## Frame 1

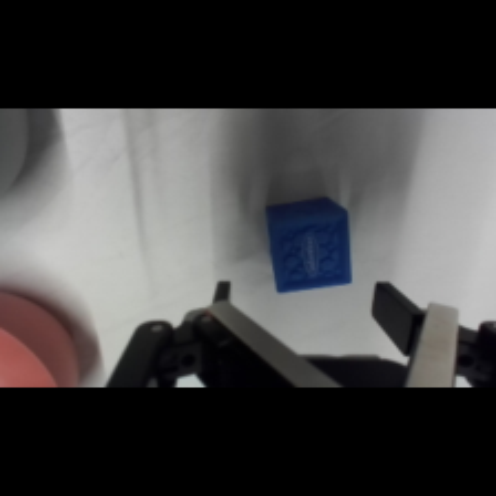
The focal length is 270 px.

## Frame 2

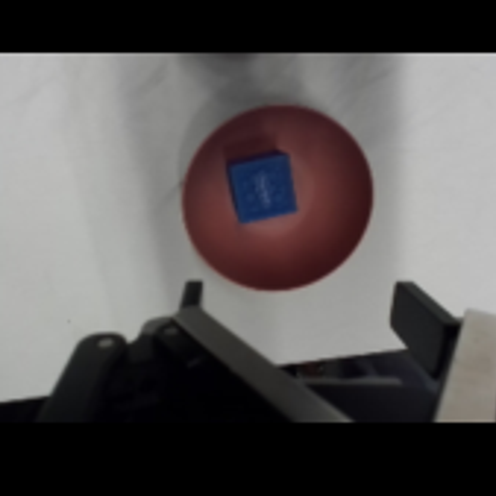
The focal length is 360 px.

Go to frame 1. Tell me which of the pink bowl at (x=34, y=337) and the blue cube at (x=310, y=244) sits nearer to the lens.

The blue cube

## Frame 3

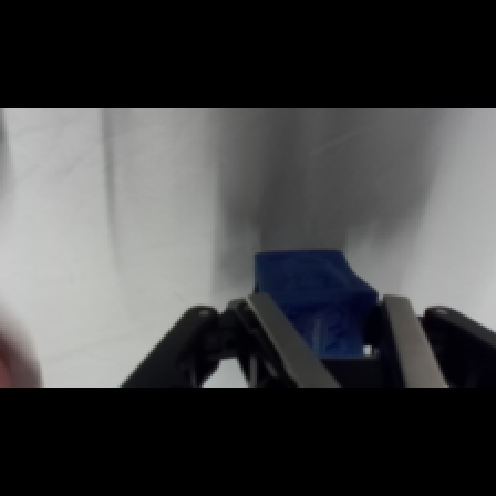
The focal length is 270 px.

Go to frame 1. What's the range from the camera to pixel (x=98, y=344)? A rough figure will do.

28 cm

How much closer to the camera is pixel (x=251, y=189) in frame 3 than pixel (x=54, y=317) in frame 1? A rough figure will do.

7 cm

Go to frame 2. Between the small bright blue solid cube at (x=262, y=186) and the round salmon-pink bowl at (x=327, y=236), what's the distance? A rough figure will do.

9 cm

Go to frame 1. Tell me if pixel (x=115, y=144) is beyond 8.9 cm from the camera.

Yes

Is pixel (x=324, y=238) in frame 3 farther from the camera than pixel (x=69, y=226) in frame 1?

No

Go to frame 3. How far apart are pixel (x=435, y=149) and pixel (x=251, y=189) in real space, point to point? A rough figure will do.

12 cm

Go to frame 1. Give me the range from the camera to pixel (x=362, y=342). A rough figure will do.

26 cm

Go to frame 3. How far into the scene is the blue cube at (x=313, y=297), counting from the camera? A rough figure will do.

12 cm

